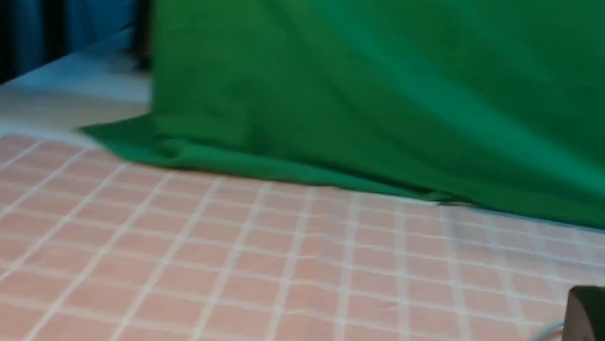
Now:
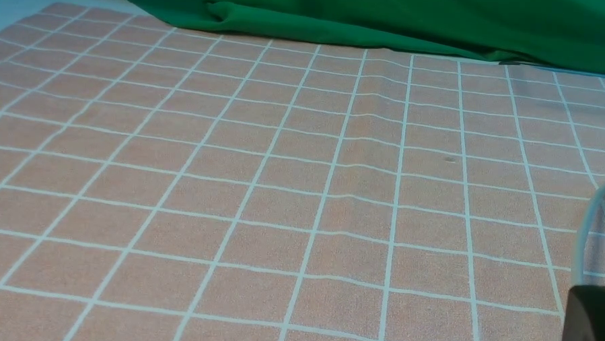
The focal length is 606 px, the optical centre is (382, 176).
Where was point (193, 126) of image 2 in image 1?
[140, 268]
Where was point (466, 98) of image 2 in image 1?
[405, 240]
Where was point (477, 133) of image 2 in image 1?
[415, 277]
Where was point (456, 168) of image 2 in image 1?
[395, 315]
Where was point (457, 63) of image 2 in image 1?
[398, 203]
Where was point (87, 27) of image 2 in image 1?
[39, 160]
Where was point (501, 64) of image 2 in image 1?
[438, 205]
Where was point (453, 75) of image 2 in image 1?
[394, 216]
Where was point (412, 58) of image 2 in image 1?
[355, 198]
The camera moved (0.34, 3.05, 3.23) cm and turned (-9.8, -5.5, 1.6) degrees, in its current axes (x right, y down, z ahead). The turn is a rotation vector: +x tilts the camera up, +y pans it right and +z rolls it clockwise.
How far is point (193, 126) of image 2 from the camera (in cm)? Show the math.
Match in image 1: (140, 268)
Lens distortion: small
With the camera's turn undone = (140, 268) rotated by (9.8, 5.5, -1.6) degrees = (209, 168)
Disparity in y = 168 - 126 = 42 px
Pixels from centre = 168 - 176 = -8 px
Depth = (focal length * move down - pixels from centre * move ahead) / disparity = (606 * 3.05 - (-8) * 3.23) / 42 = (1848.3 - (-25.84)) / 42 = 1874.14 / 42 = 44.6 cm
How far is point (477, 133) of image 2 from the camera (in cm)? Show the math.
Match in image 1: (415, 277)
Lens distortion: small
With the camera's turn undone = (415, 277) rotated by (9.8, 5.5, -1.6) degrees = (474, 171)
Disparity in y = 171 - 133 = 38 px
Pixels from centre = 171 - 176 = -5 px
Depth = (focal length * move down - pixels from centre * move ahead) / disparity = (606 * 3.05 - (-5) * 3.23) / 38 = (1848.3 - (-16.15)) / 38 = 1864.45 / 38 = 49.1 cm
